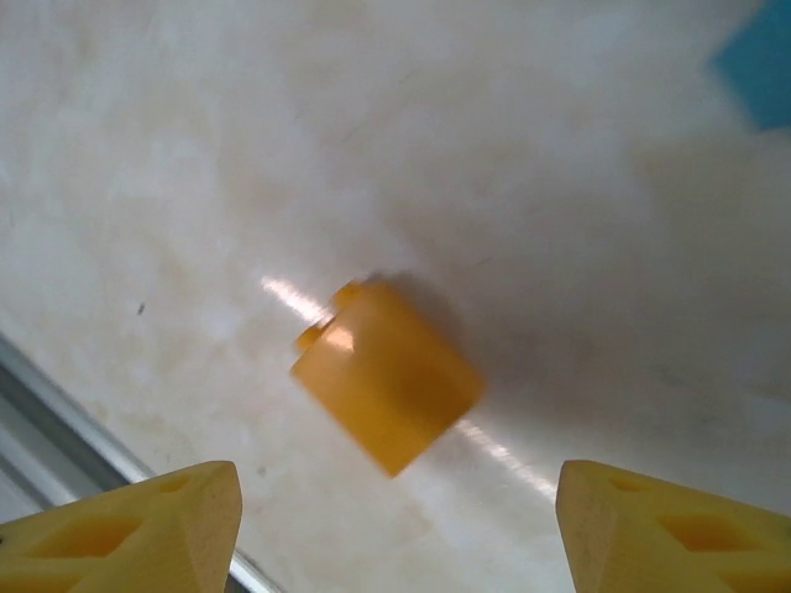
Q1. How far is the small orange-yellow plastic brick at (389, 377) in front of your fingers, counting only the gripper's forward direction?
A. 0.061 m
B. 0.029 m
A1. B. 0.029 m

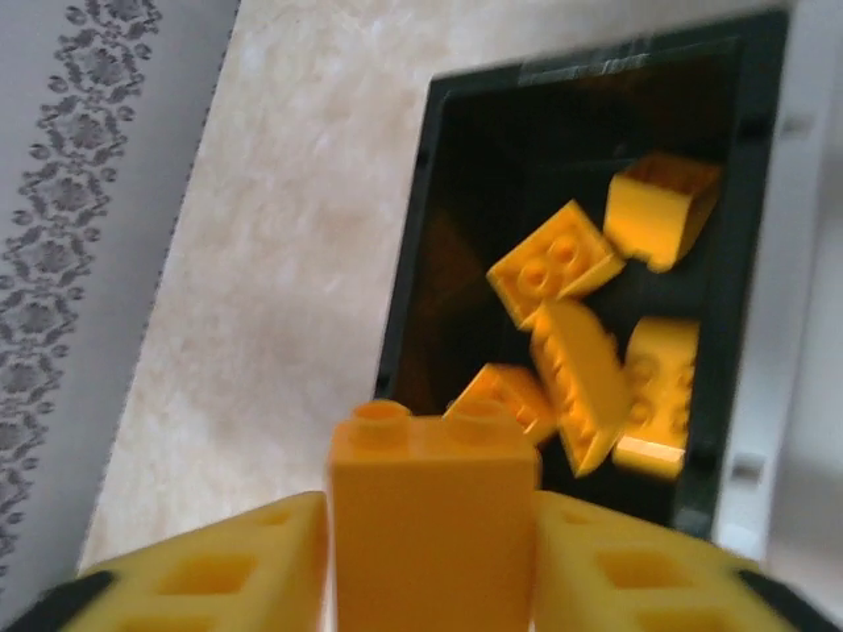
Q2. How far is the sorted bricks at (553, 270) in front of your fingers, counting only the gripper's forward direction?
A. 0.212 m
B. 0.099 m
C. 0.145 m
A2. C. 0.145 m

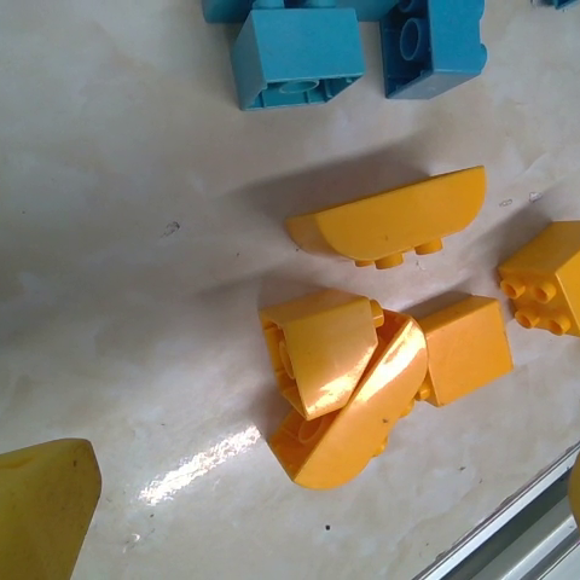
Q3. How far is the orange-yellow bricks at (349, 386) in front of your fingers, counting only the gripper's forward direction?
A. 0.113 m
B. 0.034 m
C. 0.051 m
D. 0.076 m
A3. C. 0.051 m

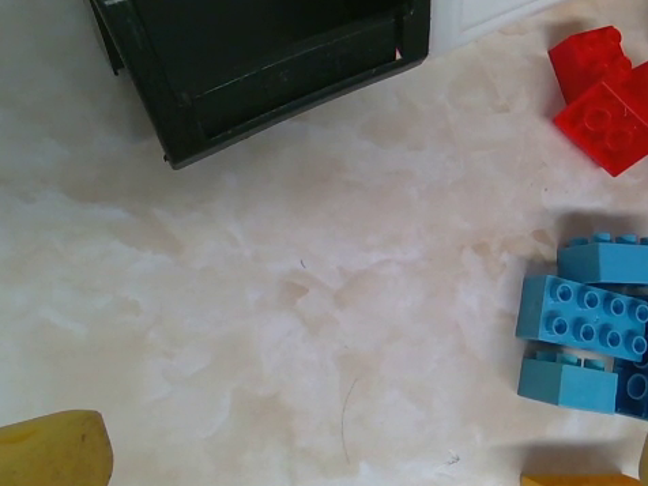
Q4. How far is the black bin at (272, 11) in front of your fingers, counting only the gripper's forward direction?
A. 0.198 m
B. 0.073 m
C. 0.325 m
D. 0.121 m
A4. A. 0.198 m

